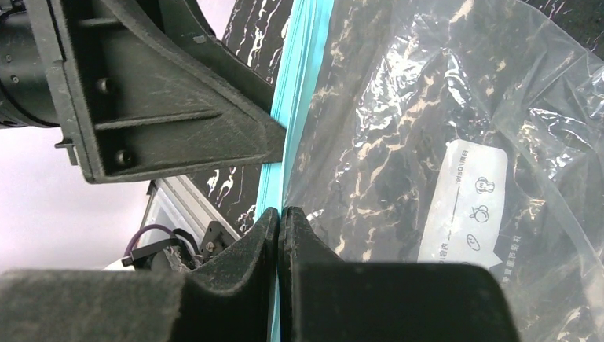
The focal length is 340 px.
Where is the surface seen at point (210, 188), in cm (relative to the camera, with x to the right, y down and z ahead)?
(-14.8, 2.8, 55.1)

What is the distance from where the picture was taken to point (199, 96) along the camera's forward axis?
139 mm

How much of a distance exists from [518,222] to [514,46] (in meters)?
0.144

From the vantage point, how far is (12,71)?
0.152m

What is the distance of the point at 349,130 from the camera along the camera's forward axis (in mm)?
382

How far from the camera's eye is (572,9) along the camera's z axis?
25.8cm

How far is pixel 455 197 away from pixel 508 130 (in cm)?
6.9

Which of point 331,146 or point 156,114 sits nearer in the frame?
point 156,114

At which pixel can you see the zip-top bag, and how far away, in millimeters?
(438, 100), 319 millimeters

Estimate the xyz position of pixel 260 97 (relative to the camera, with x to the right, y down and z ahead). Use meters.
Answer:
(-0.023, -0.040, 0.187)

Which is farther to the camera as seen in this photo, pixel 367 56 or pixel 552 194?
pixel 367 56

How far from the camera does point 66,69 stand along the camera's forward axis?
0.127m

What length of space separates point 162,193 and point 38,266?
0.246 meters

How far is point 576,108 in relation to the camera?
9.85 inches

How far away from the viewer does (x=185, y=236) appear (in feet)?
1.820

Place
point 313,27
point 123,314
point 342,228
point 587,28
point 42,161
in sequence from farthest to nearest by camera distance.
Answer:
point 42,161
point 342,228
point 587,28
point 313,27
point 123,314

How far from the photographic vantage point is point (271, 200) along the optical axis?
0.140m

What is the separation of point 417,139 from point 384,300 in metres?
0.317
